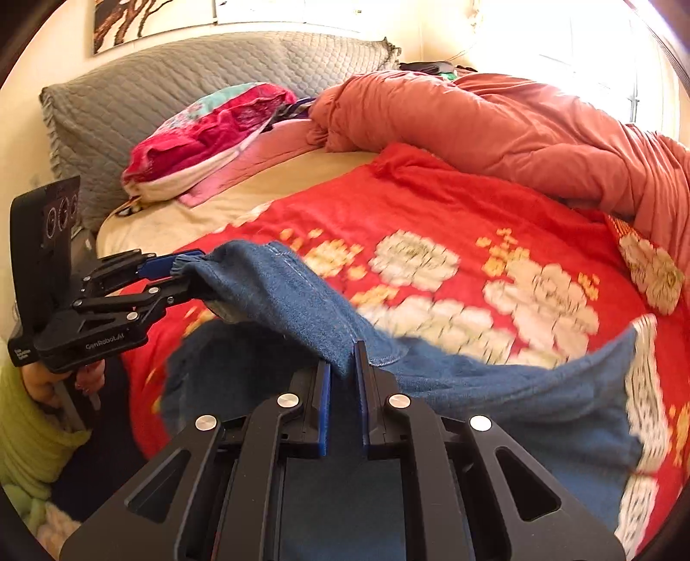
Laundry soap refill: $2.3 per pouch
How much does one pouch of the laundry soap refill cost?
One pouch costs $2.3.
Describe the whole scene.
A blue denim item lies on a bed covered with a red floral blanket, with more bedding piled up behind it near a bright window. A black gripper is in the foreground, and another black gripper held by a hand at the left is pinching part of the denim. A person's yellow-green sleeve shows at the lower left.
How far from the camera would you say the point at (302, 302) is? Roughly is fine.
It's roughly 0.12 metres from the lens.
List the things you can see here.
Black grippers, blue denim, a red floral blanket, other bedding, a grey quilted headboard, a hand, a window
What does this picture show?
It shows black grippers at work on a piece of blue denim on a bed with a red floral blanket.
